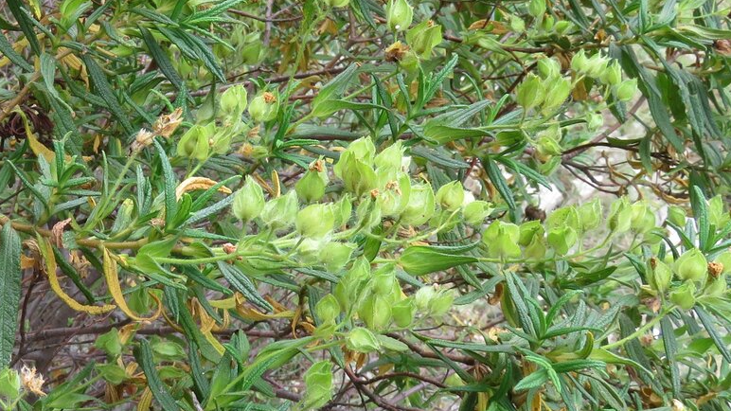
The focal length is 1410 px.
- What's the distance from my viewpoint to the narrow lanceolate leaf at column 5, row 296?
- 622 millimeters.
- How far would I have to move to get from the yellowing leaf at column 57, row 282 to the narrow lanceolate leaf at column 5, row 296 in a straight line?
- 26 millimeters.
- Give me the depth of the yellowing leaf at column 57, row 282.
- 633 millimeters.
